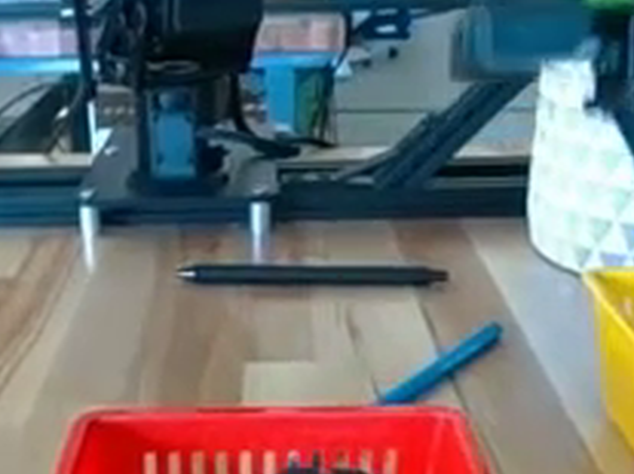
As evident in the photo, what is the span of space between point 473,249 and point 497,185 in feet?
0.235

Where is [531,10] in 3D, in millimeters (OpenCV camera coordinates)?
(65, -68, 318)

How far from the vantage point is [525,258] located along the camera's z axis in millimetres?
573

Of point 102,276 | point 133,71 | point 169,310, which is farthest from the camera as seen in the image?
point 133,71

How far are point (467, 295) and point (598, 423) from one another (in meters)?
0.137

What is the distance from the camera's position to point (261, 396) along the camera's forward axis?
1.363 feet

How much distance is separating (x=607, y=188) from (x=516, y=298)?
0.235 ft

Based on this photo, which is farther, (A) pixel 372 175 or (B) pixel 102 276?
(A) pixel 372 175

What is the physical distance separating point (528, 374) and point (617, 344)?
0.082m

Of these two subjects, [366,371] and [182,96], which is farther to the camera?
[182,96]

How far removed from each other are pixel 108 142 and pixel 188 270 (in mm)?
212

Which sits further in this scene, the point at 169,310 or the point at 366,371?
the point at 169,310

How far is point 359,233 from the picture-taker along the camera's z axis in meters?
0.615

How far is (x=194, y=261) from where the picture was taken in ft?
1.868

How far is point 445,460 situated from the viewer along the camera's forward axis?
276 millimetres

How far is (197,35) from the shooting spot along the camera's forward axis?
1.980 ft

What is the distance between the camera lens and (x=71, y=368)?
0.440m

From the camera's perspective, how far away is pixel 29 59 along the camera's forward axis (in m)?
1.581

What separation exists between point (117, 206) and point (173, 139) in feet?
0.178

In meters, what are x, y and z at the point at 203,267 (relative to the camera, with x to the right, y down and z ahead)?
(-0.063, 0.017, 0.541)

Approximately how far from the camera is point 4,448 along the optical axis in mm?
373

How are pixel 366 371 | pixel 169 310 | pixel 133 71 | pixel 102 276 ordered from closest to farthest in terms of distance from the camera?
pixel 366 371, pixel 169 310, pixel 102 276, pixel 133 71

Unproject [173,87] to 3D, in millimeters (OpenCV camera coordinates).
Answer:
(-89, -91, 617)
